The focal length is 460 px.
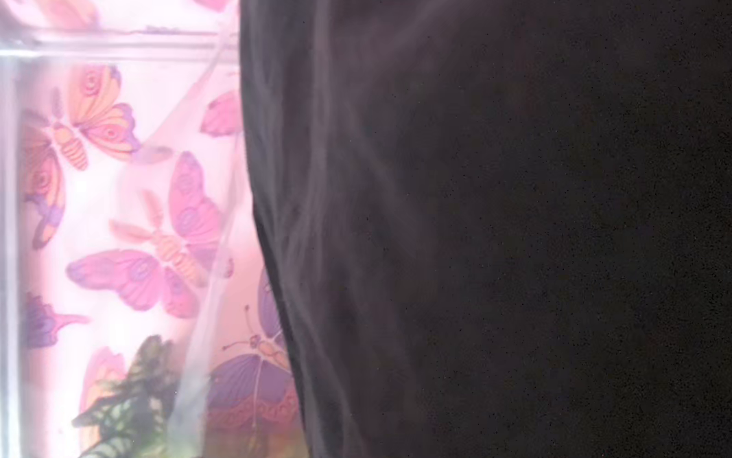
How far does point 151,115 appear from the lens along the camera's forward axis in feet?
2.05

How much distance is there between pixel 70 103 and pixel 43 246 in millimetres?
181

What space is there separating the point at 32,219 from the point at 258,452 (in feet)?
1.30

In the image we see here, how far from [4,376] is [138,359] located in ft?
0.67

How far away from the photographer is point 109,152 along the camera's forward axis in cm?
60.3

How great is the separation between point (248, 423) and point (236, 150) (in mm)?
343

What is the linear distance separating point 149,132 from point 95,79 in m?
0.10

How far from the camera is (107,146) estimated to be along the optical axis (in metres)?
0.60

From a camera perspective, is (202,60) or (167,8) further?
(202,60)

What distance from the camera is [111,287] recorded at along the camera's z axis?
1.921 ft

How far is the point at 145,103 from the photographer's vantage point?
0.62 metres

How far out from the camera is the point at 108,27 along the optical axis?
1.936 feet

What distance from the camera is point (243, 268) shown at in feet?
2.10

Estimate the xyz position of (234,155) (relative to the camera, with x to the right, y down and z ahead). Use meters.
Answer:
(-0.192, -0.099, 0.655)

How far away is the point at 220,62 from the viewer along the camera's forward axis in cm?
66.0

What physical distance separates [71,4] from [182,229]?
0.29m

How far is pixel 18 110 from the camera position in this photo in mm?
563

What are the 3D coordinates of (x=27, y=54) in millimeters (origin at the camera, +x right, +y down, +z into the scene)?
(-438, -210, 566)

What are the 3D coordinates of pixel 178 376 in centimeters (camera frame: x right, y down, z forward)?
(-20.7, 15.0, 49.6)
